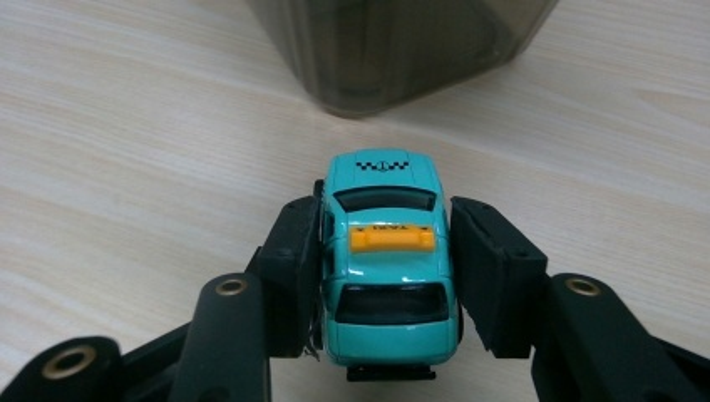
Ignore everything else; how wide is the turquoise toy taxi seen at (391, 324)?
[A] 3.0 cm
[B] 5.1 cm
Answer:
A
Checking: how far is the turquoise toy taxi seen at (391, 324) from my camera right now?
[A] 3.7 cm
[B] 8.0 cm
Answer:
B
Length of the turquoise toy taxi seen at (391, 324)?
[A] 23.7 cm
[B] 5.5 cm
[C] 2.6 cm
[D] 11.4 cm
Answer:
B
